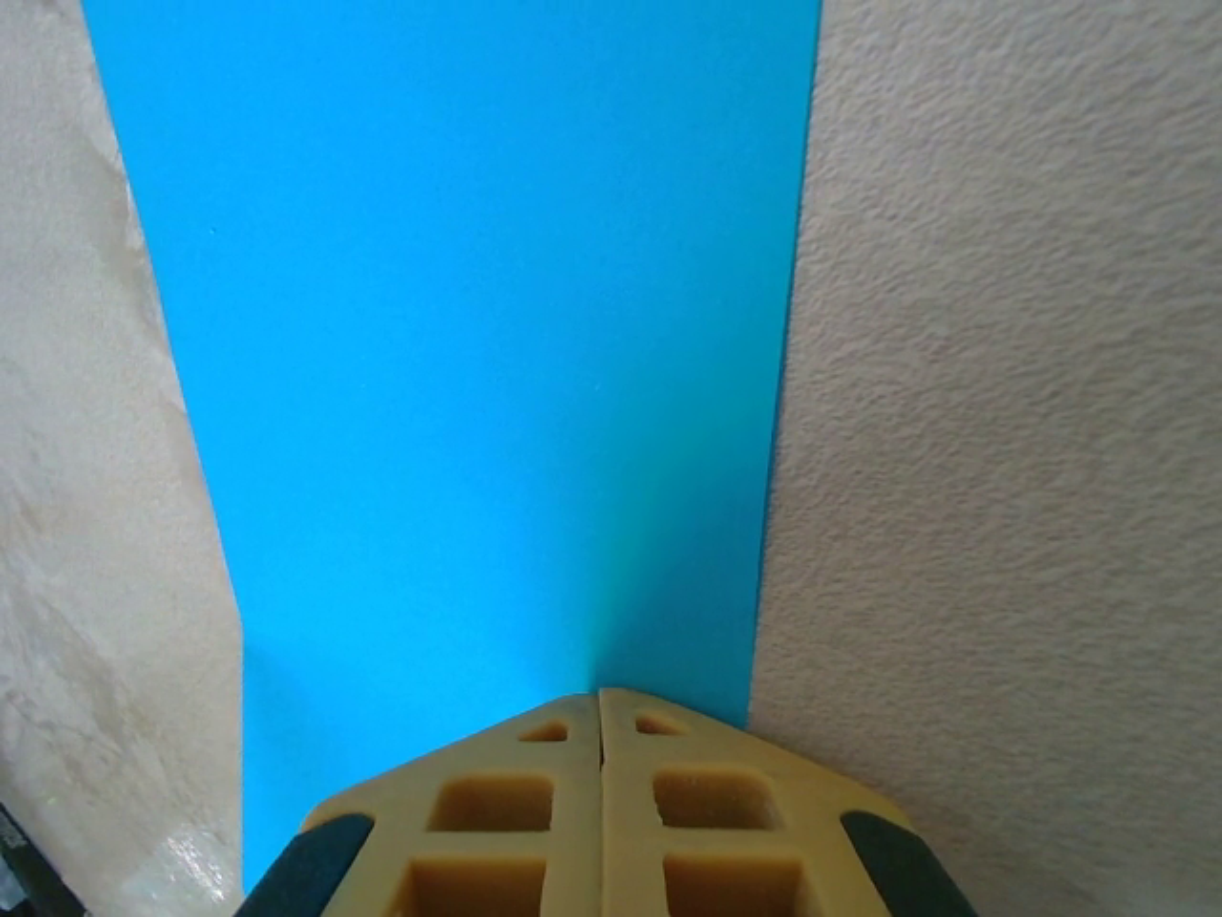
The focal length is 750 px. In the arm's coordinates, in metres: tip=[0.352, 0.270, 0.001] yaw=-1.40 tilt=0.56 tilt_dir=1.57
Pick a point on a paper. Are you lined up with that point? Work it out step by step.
Paper: pixel (478, 325)
Going straight down, the gripper lands at: (612, 725)
Gap right in the picture: about -0.015 m
Gap up in the picture: about 0.049 m
Picture right, in the arm's axes = (cos(yaw), sin(yaw)) = (cos(-1.40), sin(-1.40)) = (0.170, -0.985)
Picture up, in the arm's axes = (-sin(yaw), cos(yaw)) = (0.985, 0.170)
Move = gap right * picture right + gap up * picture up = -0.015 * (0.170, -0.985) + 0.049 * (0.985, 0.170) = (0.046, 0.023) m
Target = tip + move = (0.352, 0.270) + (0.046, 0.023) = (0.398, 0.293) m
Distance to move = sqrt(0.046^2 + 0.023^2) = 0.051 m
Lined up (within 0.02 m)? 0.051 >= 0.02, so no
